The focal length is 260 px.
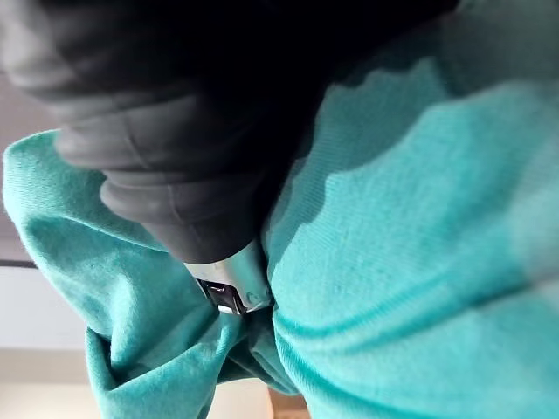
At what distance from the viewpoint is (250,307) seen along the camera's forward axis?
0.084m

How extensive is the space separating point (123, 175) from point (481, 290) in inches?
2.40

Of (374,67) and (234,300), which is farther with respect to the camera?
(234,300)

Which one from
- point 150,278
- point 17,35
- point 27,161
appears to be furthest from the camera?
point 150,278

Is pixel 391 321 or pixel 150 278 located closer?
pixel 391 321

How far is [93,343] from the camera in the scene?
0.341ft

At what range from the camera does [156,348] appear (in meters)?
0.100

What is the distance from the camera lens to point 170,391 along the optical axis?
9.4 cm

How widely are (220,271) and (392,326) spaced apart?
0.141ft

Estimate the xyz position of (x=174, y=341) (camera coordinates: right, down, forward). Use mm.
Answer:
(-37, 46, 99)

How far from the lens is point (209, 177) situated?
5.0 centimetres

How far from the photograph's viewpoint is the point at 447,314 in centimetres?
4.1

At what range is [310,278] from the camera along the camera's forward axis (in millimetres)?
60

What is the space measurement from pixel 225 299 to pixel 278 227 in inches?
1.24

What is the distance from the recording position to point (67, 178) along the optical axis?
68 mm

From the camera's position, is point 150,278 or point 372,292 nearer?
point 372,292

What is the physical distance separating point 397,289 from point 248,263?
4.0cm

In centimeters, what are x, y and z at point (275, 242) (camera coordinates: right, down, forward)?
(0.1, 0.6, 6.7)

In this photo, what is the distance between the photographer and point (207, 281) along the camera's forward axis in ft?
0.243

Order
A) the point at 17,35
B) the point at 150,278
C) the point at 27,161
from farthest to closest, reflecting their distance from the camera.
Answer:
the point at 150,278 > the point at 27,161 > the point at 17,35

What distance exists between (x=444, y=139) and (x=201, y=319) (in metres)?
0.094

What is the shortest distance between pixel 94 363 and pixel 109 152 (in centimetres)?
9.7

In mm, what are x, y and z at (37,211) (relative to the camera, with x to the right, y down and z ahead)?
(-63, -2, 70)
